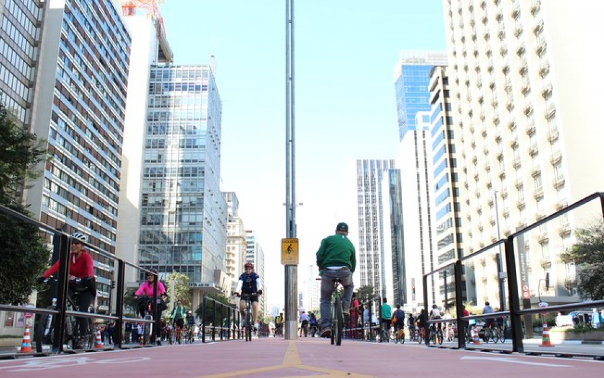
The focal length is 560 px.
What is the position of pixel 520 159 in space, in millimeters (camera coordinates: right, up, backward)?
(21672, 2958, -55312)

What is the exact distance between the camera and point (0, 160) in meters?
20.2

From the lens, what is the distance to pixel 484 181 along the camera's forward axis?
66.6 meters

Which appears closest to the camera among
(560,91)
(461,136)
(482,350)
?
(482,350)

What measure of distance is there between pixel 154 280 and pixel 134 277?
403cm

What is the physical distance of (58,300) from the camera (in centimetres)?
590

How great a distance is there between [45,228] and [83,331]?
1.79 meters

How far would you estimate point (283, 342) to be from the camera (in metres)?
9.91

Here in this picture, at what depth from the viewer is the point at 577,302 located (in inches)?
198

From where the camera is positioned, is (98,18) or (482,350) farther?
(98,18)

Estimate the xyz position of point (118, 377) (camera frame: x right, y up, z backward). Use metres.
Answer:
(-0.96, -0.99, -2.91)

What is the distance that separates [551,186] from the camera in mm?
48969

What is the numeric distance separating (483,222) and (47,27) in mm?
55662

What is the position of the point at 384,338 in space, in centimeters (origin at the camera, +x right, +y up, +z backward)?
(239, -437, -1627)

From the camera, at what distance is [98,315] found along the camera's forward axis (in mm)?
7090

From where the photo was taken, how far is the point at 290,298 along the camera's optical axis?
14.3 metres

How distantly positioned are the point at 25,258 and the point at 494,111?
2335 inches

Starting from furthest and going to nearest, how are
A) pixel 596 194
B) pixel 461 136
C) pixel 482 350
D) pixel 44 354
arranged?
pixel 461 136, pixel 482 350, pixel 44 354, pixel 596 194

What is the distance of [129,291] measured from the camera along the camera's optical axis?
8.52 metres

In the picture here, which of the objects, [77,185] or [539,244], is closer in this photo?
[539,244]

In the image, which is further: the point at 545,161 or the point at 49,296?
the point at 545,161

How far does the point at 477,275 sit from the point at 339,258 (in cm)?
212

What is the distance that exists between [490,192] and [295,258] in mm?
54968
